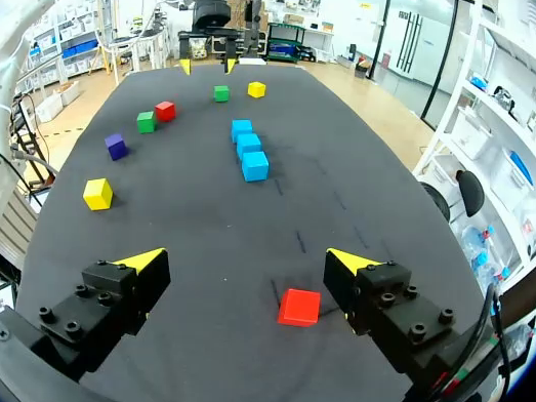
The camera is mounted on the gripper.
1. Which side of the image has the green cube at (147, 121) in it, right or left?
Left.
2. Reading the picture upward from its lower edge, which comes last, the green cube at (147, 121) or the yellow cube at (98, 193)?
The green cube.
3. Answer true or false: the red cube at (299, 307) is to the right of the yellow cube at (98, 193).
True.
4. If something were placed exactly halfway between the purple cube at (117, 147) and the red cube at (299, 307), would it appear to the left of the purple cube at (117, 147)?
No.
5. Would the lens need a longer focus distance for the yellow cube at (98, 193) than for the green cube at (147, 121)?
No.
